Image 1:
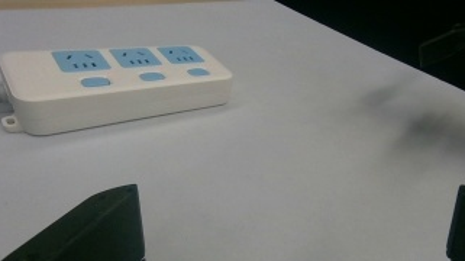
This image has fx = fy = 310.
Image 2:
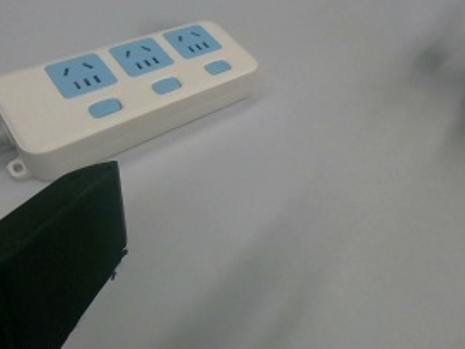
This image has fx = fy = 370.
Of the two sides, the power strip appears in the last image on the left.
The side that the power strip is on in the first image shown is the left.
